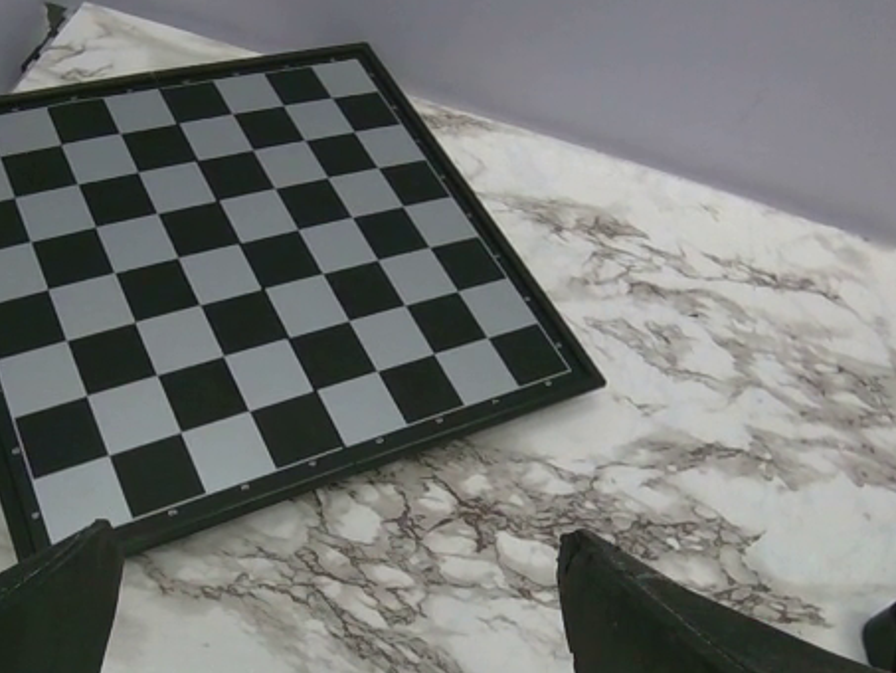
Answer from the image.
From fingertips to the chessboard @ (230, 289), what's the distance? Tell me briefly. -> Around 30.5 cm to the chessboard.
